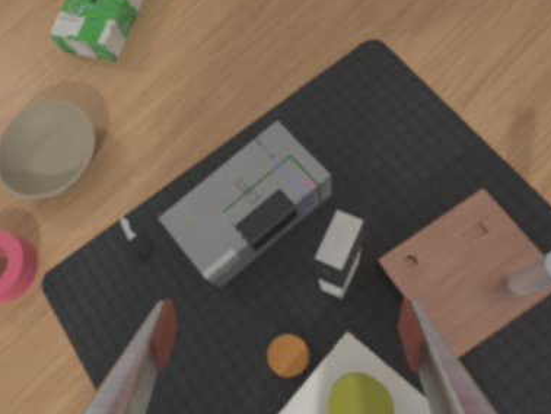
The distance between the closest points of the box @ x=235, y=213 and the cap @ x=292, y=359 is 2 inches.
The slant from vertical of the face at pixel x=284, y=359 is 90 degrees.
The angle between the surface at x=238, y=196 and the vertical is 90 degrees.
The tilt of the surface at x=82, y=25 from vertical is 90 degrees.
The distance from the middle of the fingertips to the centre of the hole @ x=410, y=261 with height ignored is 3 inches.
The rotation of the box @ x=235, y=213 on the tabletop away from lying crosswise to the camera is 39 degrees.
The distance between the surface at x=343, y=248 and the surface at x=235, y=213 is 4 inches.
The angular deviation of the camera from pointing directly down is 21 degrees.
